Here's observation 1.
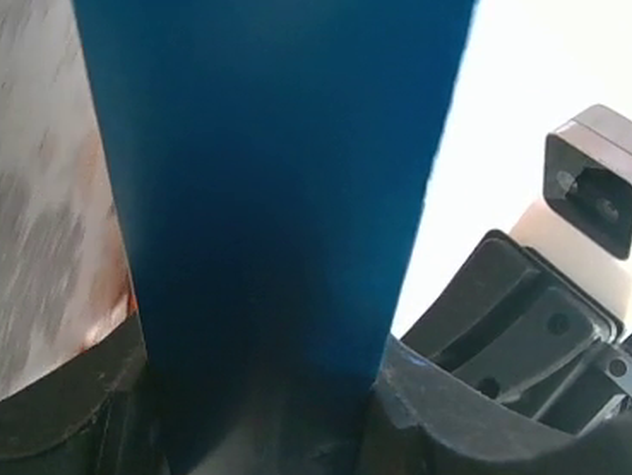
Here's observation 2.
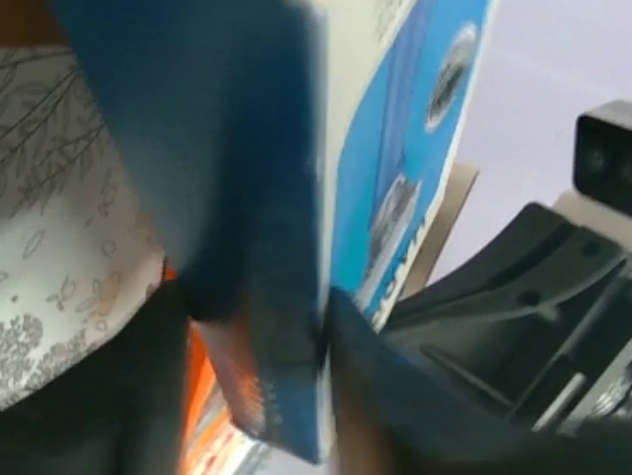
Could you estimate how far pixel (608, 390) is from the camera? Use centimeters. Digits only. 29.1
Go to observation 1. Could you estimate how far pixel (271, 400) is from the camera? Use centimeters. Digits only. 9.2
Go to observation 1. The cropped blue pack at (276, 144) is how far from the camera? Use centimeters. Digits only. 6.0
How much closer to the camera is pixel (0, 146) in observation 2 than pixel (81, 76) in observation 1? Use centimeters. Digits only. 5.1
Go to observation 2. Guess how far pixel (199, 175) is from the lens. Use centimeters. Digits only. 9.6
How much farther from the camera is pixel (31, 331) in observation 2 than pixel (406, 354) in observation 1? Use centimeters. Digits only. 6.6
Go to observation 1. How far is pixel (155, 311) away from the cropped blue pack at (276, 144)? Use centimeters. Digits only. 3.1
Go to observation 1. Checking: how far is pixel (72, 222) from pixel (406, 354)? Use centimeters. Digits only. 13.2
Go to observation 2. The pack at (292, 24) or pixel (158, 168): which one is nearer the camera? pack at (292, 24)
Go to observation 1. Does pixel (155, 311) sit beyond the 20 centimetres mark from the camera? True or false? false
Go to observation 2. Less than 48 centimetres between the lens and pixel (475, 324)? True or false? true
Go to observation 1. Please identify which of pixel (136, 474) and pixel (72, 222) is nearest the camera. pixel (136, 474)
